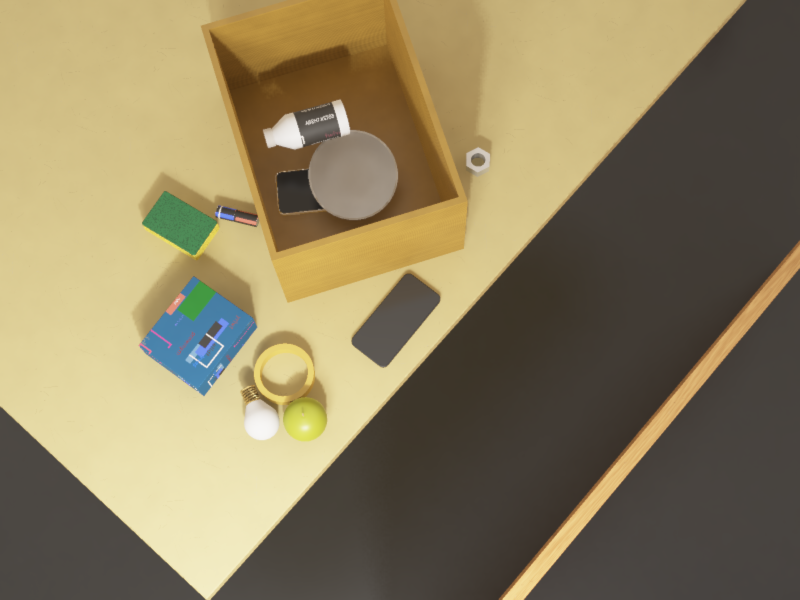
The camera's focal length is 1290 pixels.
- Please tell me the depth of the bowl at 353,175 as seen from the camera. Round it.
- 7 feet
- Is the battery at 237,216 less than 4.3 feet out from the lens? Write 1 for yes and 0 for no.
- 0
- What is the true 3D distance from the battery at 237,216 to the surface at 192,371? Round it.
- 1 foot
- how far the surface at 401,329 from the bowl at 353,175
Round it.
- 1 foot
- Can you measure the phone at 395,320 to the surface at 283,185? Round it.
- 1 foot
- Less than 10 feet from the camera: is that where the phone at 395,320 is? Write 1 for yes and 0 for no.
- 1
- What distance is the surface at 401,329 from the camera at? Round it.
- 7 feet
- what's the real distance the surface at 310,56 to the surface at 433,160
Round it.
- 1 foot
